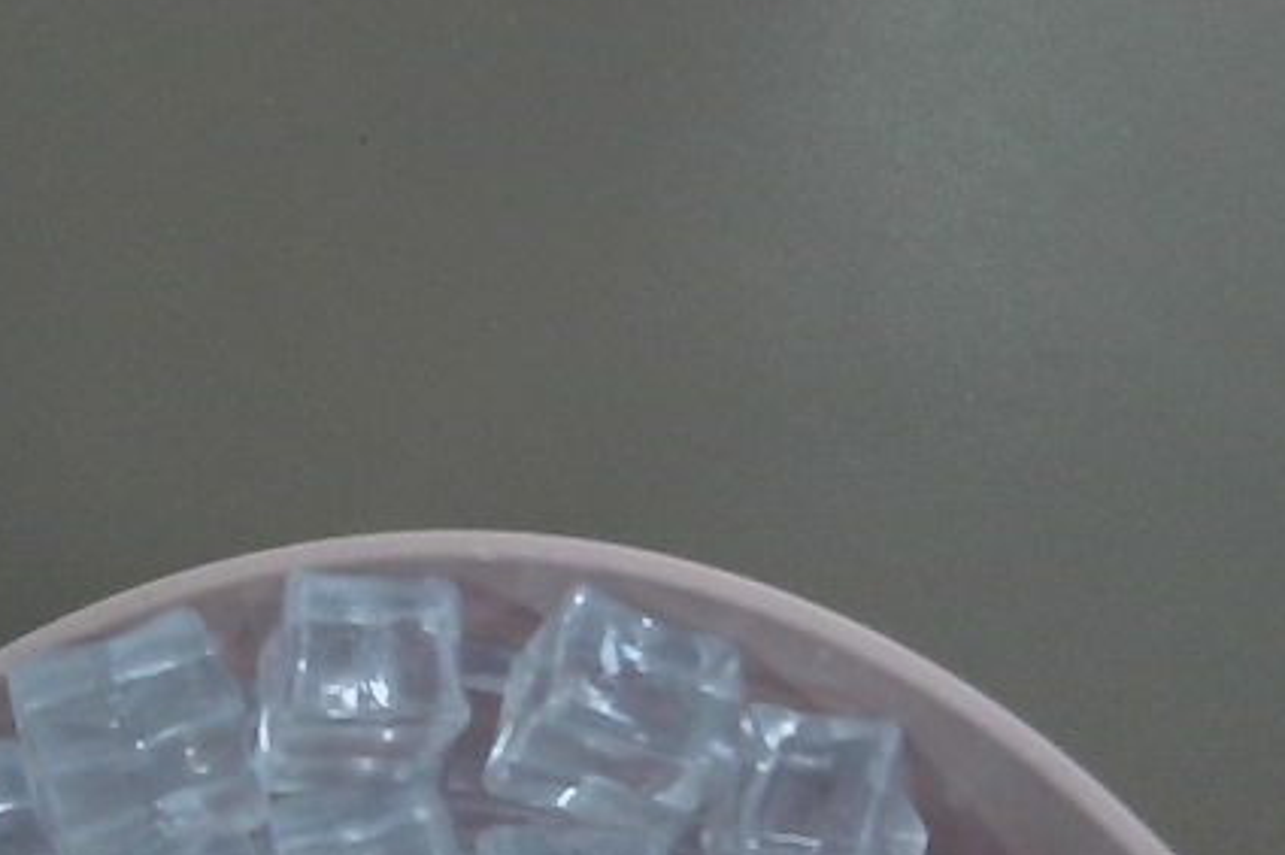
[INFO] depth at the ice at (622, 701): 0.165 m
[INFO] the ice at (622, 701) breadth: 0.027 m
